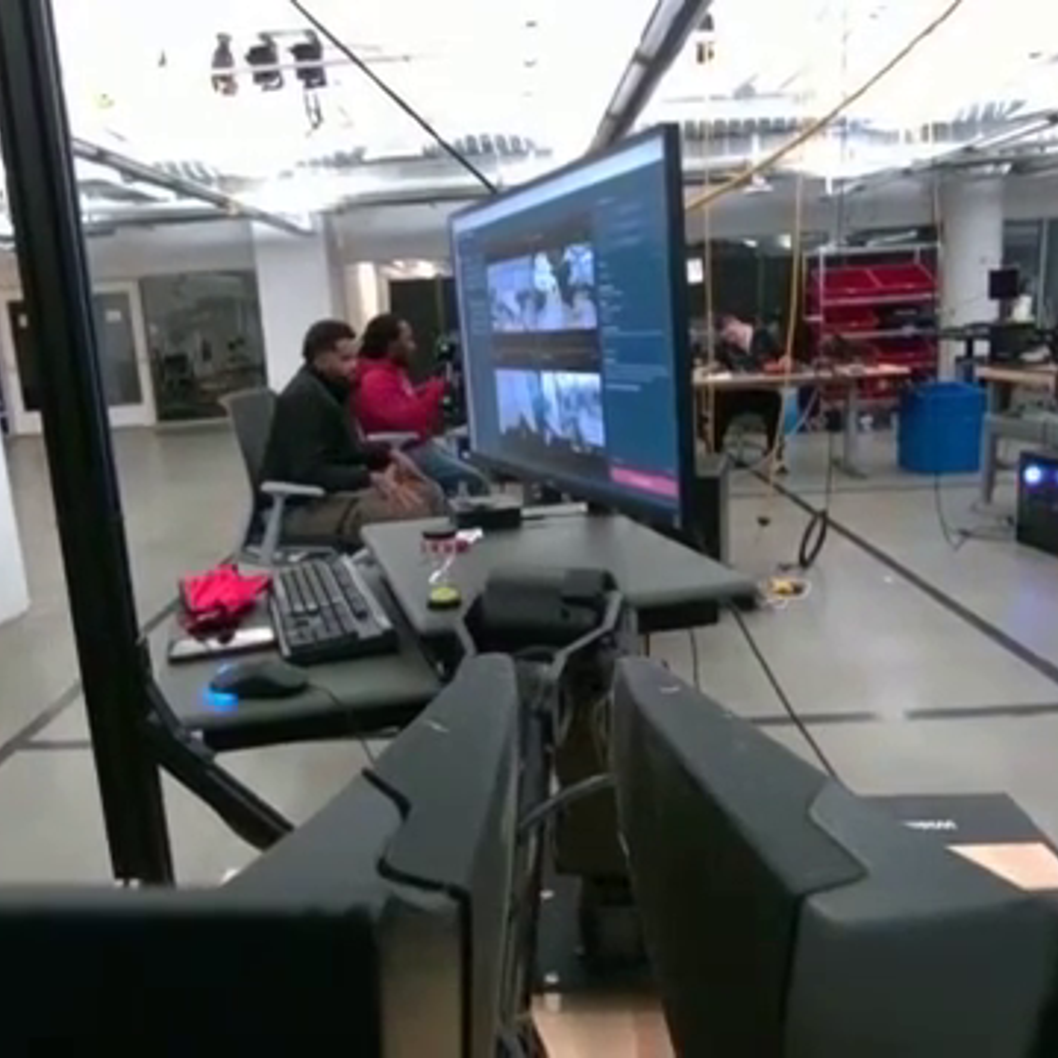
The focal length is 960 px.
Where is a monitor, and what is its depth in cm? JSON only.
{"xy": [568, 245], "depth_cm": 119.7}
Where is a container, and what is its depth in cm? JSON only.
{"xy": [938, 409], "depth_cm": 621.4}
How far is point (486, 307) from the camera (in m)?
1.501
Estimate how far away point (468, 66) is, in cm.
492.4
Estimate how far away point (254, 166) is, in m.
5.297
